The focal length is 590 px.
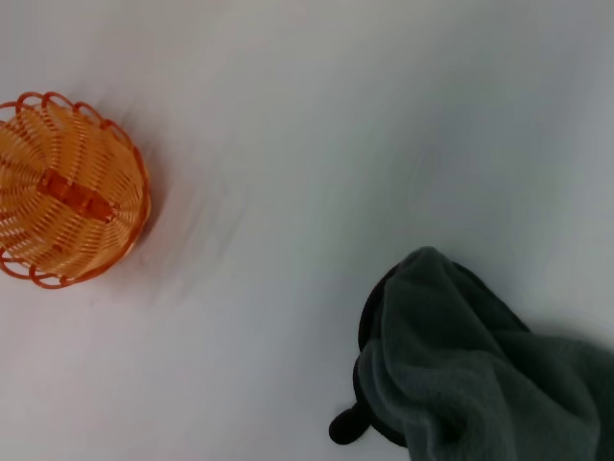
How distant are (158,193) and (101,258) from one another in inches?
2.36

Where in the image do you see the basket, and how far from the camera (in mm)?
(67, 192), 418 mm

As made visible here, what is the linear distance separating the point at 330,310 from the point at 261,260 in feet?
0.188

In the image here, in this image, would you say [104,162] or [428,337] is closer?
[428,337]

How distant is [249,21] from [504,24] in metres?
0.165

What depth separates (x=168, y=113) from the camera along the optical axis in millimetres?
418

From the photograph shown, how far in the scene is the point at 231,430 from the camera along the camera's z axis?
40.1cm

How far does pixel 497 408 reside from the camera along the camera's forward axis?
0.987 feet

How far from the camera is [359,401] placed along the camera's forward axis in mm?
382

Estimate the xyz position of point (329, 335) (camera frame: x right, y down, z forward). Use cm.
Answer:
(2.5, 7.3, 39.2)

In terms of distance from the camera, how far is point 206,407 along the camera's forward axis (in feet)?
1.331

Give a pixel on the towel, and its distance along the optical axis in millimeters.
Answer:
(480, 376), 314 millimeters

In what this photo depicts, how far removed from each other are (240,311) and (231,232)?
0.177 ft

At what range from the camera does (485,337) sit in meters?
0.343

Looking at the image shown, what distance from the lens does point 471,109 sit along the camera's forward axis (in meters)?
0.379

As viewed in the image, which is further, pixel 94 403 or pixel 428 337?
pixel 94 403

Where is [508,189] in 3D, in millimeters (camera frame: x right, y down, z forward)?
(135, -22, 373)

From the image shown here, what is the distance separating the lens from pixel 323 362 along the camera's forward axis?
15.43 inches
